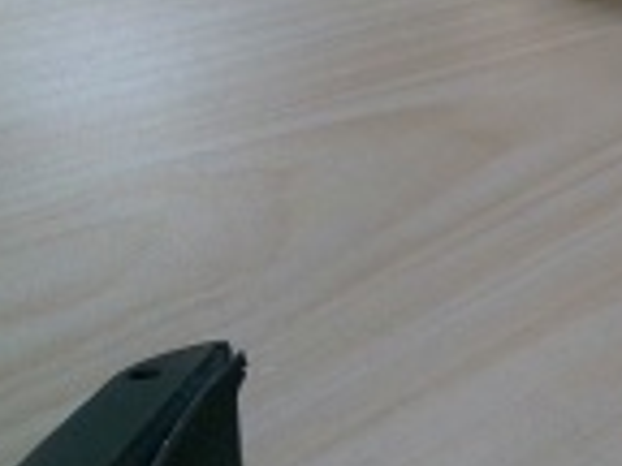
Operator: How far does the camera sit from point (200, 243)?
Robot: 19.5 centimeters or so.
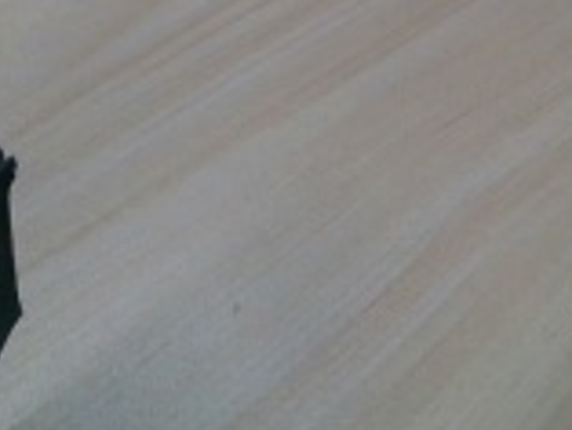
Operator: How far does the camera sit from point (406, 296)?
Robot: 16.9 centimeters or so.
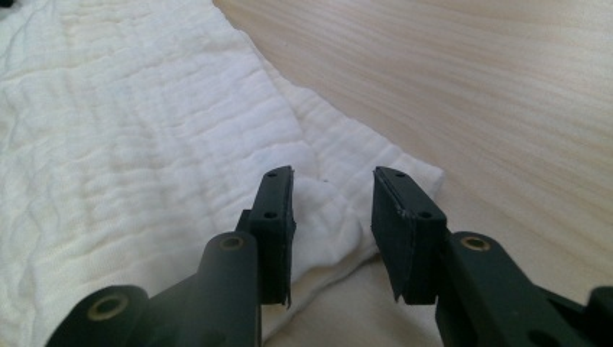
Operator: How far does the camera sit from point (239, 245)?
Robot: 6.6 centimeters or so.
